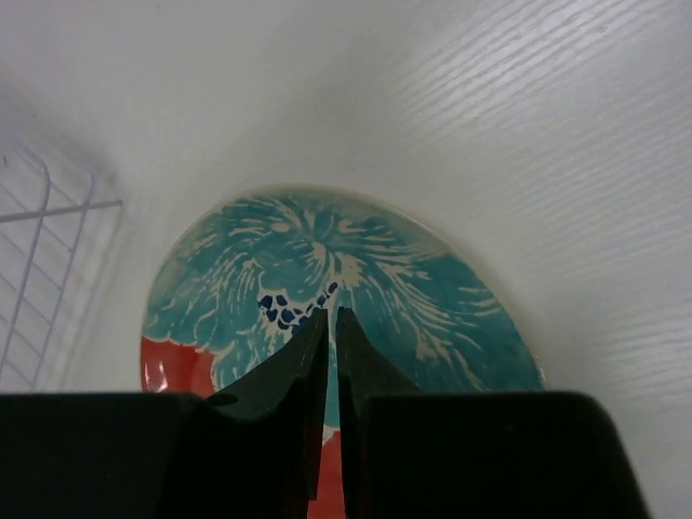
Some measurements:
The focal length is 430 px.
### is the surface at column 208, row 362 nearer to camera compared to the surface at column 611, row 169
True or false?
False.

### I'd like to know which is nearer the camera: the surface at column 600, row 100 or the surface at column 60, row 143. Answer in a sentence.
Of the surface at column 600, row 100 and the surface at column 60, row 143, the lower depth value goes to the surface at column 600, row 100.

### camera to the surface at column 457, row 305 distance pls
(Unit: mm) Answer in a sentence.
Judging by eye, the surface at column 457, row 305 is 163 millimetres from the camera.

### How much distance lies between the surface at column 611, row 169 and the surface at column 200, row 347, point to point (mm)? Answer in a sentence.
Measured point to point, the surface at column 611, row 169 and the surface at column 200, row 347 are 201 millimetres apart.

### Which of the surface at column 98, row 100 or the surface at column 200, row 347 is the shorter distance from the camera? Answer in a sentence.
The nearer to the camera, of the surface at column 98, row 100 and the surface at column 200, row 347, is the surface at column 200, row 347.

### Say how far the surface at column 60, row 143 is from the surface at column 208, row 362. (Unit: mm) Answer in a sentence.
From the surface at column 60, row 143 to the surface at column 208, row 362 it is 181 millimetres.

